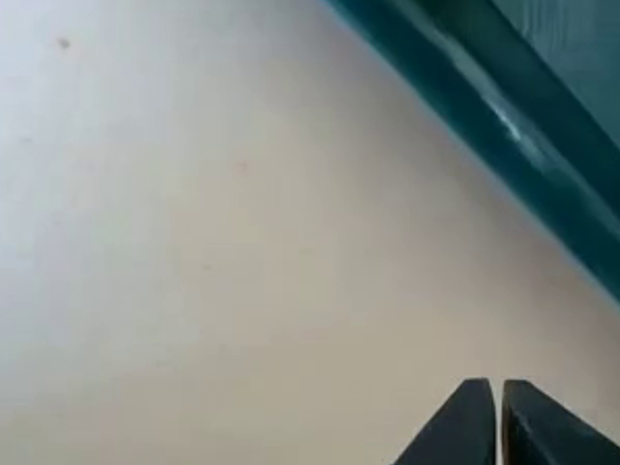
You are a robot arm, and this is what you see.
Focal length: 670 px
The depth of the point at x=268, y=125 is 0.137m.
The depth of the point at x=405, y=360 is 0.146m.
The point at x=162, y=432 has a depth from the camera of 0.148m.
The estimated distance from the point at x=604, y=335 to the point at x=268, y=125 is 0.087m.
